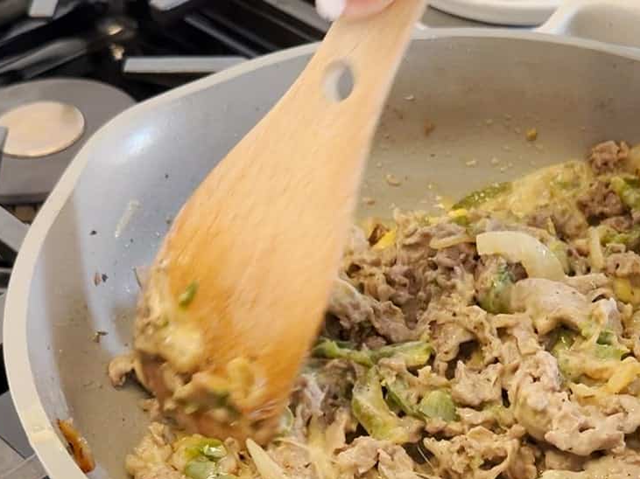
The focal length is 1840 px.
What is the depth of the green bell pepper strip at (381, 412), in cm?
59.5
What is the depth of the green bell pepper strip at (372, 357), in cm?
61.4
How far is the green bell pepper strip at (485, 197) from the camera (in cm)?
67.9
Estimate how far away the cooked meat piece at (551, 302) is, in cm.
61.6
